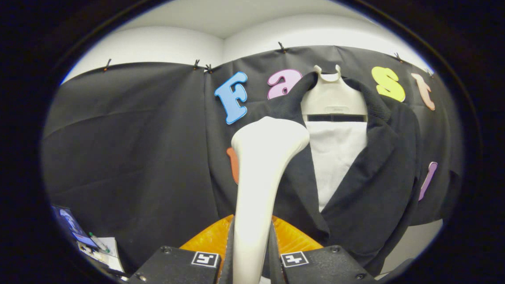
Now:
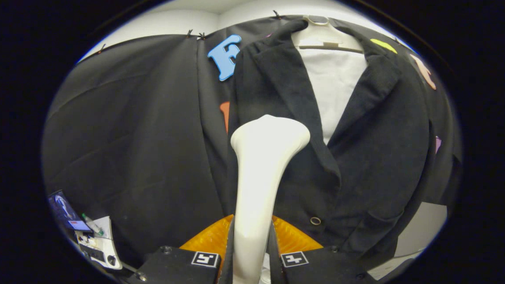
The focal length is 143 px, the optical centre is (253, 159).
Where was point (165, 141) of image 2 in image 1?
[174, 180]
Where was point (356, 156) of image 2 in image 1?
[343, 220]
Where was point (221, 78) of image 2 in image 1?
[228, 121]
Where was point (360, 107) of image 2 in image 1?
[349, 188]
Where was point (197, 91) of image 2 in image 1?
[205, 132]
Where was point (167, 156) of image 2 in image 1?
[175, 194]
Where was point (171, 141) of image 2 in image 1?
[180, 181]
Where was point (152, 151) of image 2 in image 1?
[161, 188]
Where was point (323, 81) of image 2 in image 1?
[324, 161]
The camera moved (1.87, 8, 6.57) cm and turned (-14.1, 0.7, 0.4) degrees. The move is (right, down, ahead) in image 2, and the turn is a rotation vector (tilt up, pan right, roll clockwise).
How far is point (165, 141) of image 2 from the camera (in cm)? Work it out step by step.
In image 1: (174, 180)
Lens distortion: too large to triangulate
Depth by eye ≈ 69.1 cm
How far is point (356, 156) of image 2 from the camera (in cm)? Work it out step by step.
In image 1: (343, 220)
Lens distortion: too large to triangulate
Depth by eye ≈ 16.3 cm
